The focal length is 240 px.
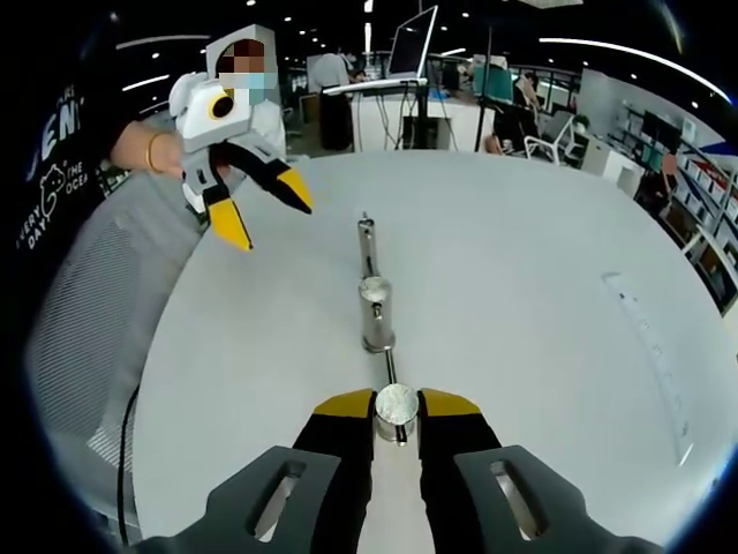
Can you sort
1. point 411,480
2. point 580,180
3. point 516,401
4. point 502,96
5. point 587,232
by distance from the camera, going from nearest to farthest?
point 411,480
point 516,401
point 587,232
point 580,180
point 502,96

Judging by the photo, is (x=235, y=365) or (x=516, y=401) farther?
(x=235, y=365)

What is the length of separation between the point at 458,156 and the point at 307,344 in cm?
52.1

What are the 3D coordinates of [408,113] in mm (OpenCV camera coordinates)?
(195, -1320, 1586)

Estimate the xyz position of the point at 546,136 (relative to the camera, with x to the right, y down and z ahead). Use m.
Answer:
(1.727, -1.545, 1.830)

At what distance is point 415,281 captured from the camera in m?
0.237

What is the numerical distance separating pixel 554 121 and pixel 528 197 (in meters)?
2.781

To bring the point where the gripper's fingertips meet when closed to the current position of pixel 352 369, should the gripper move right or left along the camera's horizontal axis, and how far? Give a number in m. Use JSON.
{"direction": "left", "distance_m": 0.028}

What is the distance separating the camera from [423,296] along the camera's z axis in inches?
8.83

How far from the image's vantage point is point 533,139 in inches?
63.68

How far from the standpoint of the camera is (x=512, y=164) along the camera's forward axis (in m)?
0.497

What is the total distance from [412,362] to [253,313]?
0.510 feet

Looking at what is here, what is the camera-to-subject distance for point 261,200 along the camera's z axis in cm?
37.2

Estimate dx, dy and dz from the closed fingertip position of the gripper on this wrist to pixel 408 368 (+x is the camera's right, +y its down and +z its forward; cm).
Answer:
(1.5, 0.4, 5.1)

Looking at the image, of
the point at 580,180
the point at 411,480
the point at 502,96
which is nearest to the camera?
the point at 411,480

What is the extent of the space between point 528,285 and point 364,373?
0.189 m

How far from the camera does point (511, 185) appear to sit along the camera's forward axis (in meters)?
0.403

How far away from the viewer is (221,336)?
19.3cm

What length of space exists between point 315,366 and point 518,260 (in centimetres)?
24.4

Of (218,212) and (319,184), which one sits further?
(319,184)

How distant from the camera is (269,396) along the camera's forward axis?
0.519 ft

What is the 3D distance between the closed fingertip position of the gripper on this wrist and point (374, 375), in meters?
0.049

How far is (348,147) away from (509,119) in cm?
199.3

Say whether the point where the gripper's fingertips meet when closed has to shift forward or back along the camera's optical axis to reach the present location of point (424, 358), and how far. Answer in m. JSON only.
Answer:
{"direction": "forward", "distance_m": 0.056}

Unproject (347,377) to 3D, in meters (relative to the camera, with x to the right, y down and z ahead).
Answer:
(-0.027, 0.072, 0.172)

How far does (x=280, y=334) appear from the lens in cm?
19.7

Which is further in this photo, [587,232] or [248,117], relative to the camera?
[587,232]
